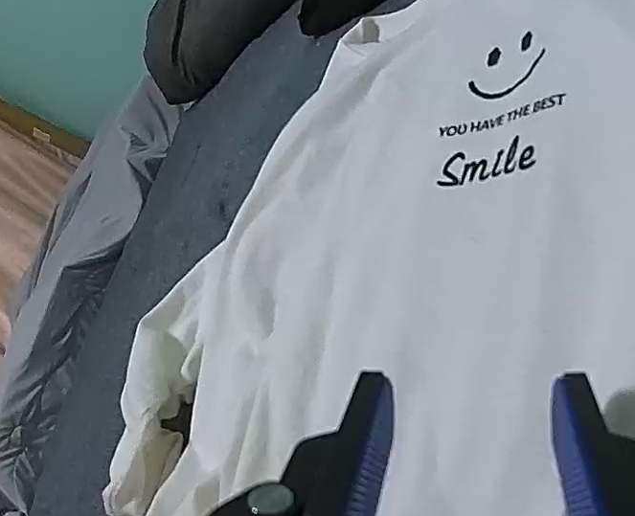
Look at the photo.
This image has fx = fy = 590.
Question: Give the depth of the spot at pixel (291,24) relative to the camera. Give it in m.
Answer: Approximately 0.796 meters.

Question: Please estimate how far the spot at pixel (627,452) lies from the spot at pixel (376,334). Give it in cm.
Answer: Approximately 14.6 centimeters.

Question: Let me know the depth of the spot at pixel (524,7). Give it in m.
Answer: Approximately 0.233 meters.

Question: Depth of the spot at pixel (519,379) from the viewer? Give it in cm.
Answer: Approximately 15.3 centimeters.

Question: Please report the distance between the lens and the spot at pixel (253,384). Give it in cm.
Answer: Approximately 28.8 centimeters.

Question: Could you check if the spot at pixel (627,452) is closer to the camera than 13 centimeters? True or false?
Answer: True.

